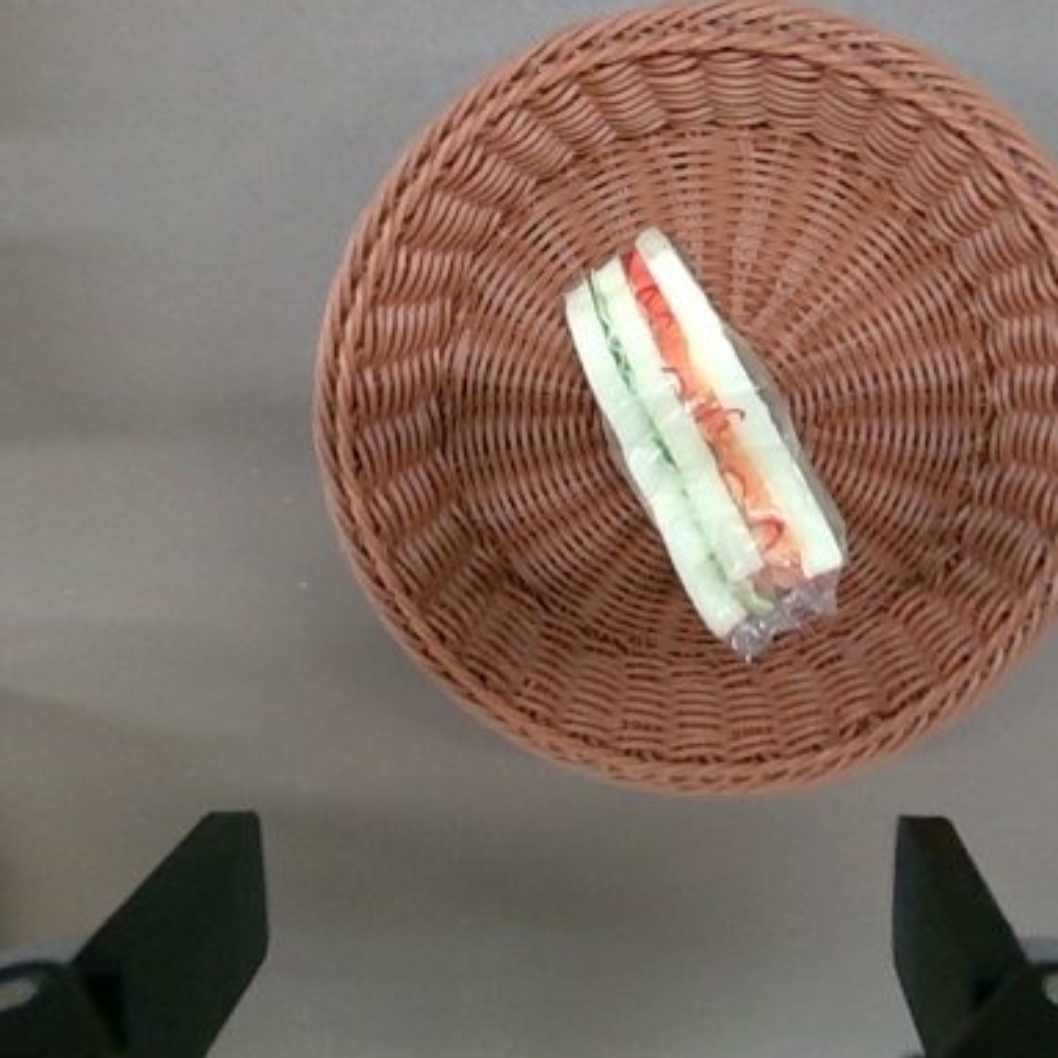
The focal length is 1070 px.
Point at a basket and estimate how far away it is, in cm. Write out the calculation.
Position in the image: (871, 222)
Edge pixels: (719, 1), (719, 791)
Size in the image = 791 - 1 = 790 px
True size: about 29.1 cm
Depth = focal length * true size / size in the image = 1070 * 29.1 / 790 = 39.4 cm
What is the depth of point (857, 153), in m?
0.40
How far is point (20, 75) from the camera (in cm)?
41.2
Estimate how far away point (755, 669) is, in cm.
45.6
